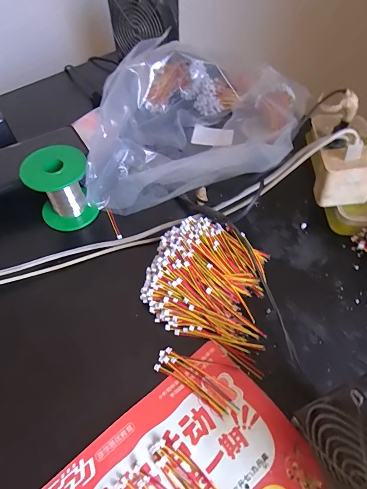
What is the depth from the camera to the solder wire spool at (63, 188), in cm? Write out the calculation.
Opposite edges: (48, 146), (69, 231)
Real size parallel to the image plane: about 10.1 cm
Apparent size = sqrt((69 - 48)^2 + (231 - 146)^2) = 88 px
Focal length: about 320 px
Distance from the camera = focal length * real size / apparent size = 320 * 10.1 / 88 = 36.7 cm
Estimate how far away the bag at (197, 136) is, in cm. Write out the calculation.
Opposite edges: (100, 111), (304, 111)
Real size parallel to the image plane: about 27.2 cm
Apparent size = 304 - 100 = 204 px
Distance from the camera = focal length * real size / apparent size = 320 * 27.2 / 204 = 42.7 cm
